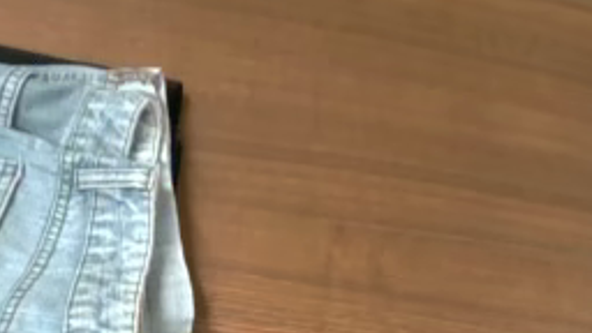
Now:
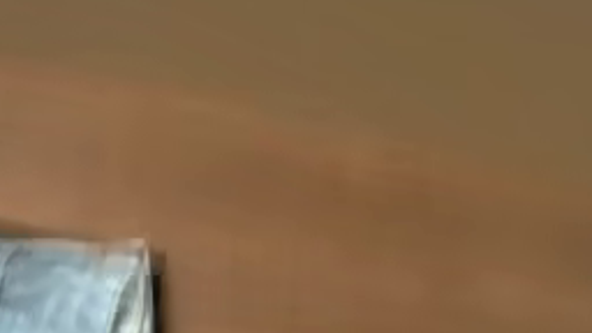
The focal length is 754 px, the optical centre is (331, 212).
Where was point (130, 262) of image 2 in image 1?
[146, 90]
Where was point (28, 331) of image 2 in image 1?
[47, 155]
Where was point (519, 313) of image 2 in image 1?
[538, 152]
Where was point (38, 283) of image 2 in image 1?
[53, 108]
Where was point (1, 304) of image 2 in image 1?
[18, 128]
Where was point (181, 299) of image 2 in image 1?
[198, 129]
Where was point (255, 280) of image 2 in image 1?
[273, 112]
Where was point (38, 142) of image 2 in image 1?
out of view
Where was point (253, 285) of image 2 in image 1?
[271, 117]
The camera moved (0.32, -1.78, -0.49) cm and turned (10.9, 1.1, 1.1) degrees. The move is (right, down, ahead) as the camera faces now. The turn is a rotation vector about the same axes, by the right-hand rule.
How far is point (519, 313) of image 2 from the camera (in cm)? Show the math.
Same point in image 1: (538, 152)
Lens distortion: small
Corrected for the turn = (538, 152) rotated by (-10.9, -1.1, -1.1) degrees = (523, 292)
Parallax in y = 292 - 313 = -21 px
Pixels from centre = 292 - 212 = 80 px
Depth = (focal length * move down - pixels from centre * move ahead) / parallax = (754 * (-1.78) - 80 * (-0.49)) / (-21) = (-1342.12 - (-39.2)) / (-21) = -1302.92 / (-21) = 62.0 cm
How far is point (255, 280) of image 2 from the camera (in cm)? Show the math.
Same point in image 1: (273, 112)
Lens distortion: small
Corrected for the turn = (273, 112) rotated by (-10.9, -1.1, -1.1) degrees = (258, 257)
Parallax in y = 257 - 280 = -23 px
Pixels from centre = 257 - 212 = 45 px
Depth = (focal length * move down - pixels from centre * move ahead) / parallax = (754 * (-1.78) - 45 * (-0.49)) / (-23) = (-1342.12 - (-22.05)) / (-23) = -1320.07 / (-23) = 57.4 cm
